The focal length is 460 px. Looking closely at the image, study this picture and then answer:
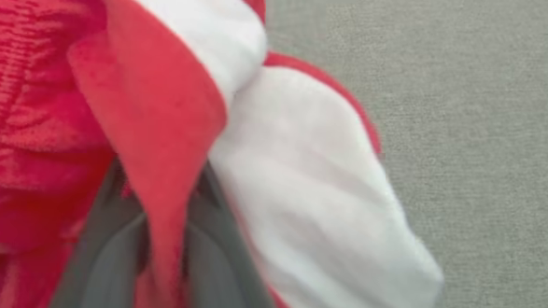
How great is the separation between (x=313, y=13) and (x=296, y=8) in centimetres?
1.4

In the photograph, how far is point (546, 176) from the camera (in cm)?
31.8

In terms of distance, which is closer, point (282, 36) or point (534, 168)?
point (534, 168)

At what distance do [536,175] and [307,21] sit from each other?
0.183 meters

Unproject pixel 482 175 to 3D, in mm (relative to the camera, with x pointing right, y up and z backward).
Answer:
(121, -12, -316)

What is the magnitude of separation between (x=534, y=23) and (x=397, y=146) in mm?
158

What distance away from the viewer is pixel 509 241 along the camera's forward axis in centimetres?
29.8

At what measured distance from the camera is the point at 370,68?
1.160 ft

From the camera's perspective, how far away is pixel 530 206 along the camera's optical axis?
30.9cm

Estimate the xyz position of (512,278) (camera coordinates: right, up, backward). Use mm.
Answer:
(124, -66, -289)

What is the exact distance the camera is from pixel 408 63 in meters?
0.357

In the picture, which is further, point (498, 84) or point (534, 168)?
point (498, 84)

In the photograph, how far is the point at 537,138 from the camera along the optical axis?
33.1 cm

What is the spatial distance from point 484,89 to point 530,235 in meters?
0.101

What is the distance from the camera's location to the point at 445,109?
0.338 meters

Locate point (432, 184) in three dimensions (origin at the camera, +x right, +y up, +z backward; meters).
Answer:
(0.092, -0.017, -0.311)

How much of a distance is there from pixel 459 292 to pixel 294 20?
0.729ft

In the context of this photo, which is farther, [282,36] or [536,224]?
[282,36]

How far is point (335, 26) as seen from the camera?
376mm

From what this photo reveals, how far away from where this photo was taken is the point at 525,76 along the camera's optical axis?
0.356 m

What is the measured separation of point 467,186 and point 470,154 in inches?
0.89
